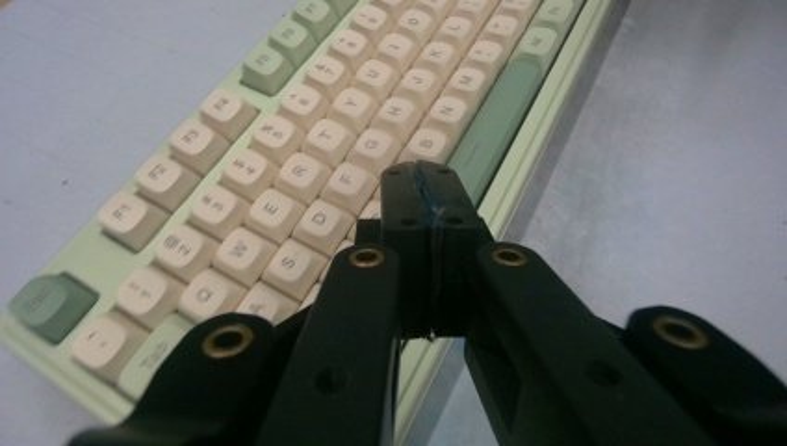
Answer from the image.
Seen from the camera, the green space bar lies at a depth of 16 cm.
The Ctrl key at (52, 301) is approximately 2 cm in width.
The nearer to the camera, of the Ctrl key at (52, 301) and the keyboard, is the Ctrl key.
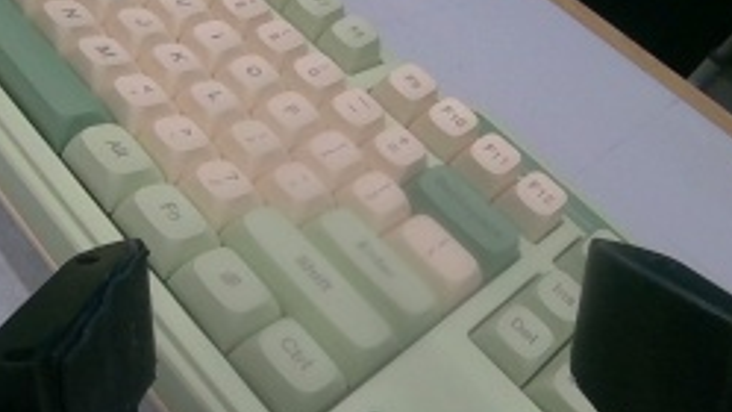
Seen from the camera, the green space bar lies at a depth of 17 cm.
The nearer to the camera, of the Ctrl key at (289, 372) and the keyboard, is the Ctrl key.
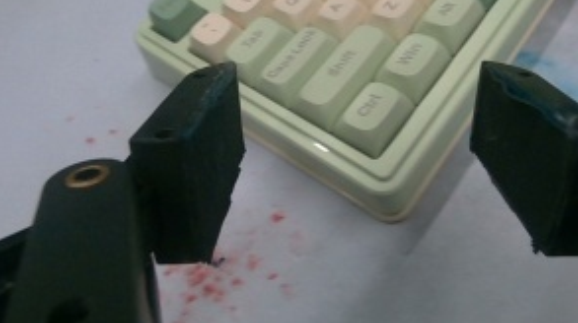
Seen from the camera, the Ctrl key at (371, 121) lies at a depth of 13 cm.
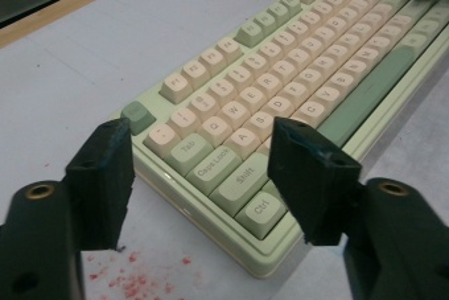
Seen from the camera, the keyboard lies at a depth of 21 cm.
